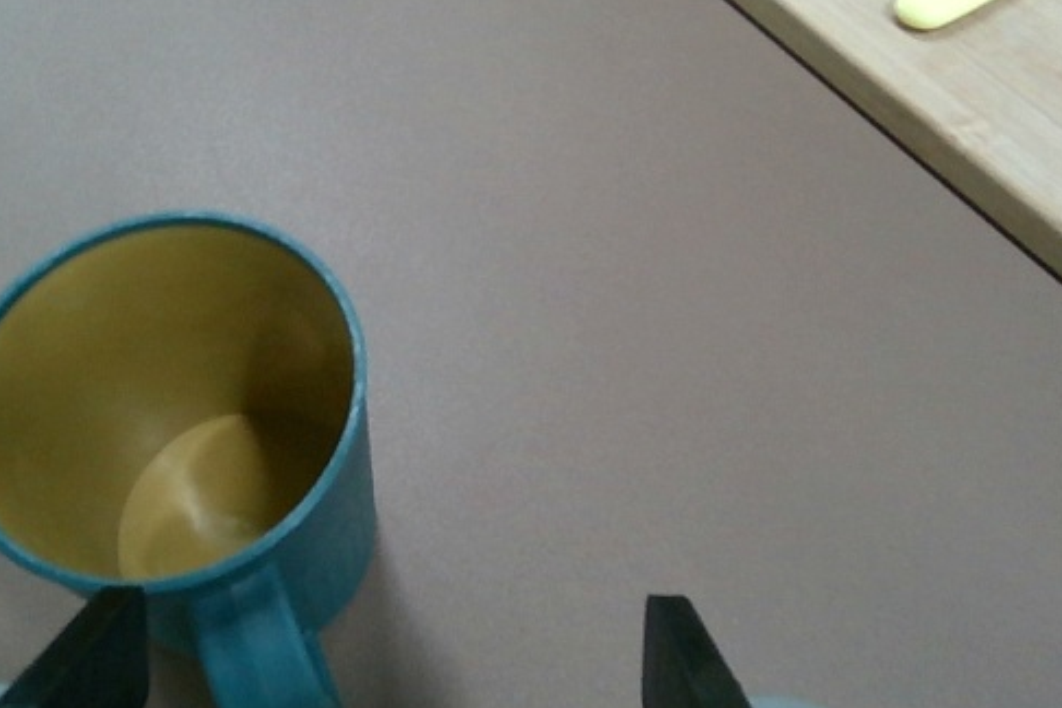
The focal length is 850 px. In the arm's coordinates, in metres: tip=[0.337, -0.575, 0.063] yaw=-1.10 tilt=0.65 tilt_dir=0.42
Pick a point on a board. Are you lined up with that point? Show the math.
Board: pixel (969, 29)
Where the gripper would land if it went straight down: (404, 697)
Offset right in the picture: about 0.233 m
Offset up in the picture: about 0.250 m
Picture right, in the arm's axes = (cos(yaw), sin(yaw)) = (cos(-1.10), sin(-1.10)) = (0.454, -0.891)
Picture up, in the arm's axes = (-sin(yaw), cos(yaw)) = (0.891, 0.454)
Move = offset right * picture right + offset up * picture up = 0.233 * (0.454, -0.891) + 0.250 * (0.891, 0.454) = (0.329, -0.094) m
Target = tip + move = (0.337, -0.575) + (0.329, -0.094) = (0.666, -0.669) m
Length of the move = sqrt(0.329^2 + (-0.094)^2) = 0.342 m
Lined up (within 0.02 m)? 0.342 >= 0.02, so no
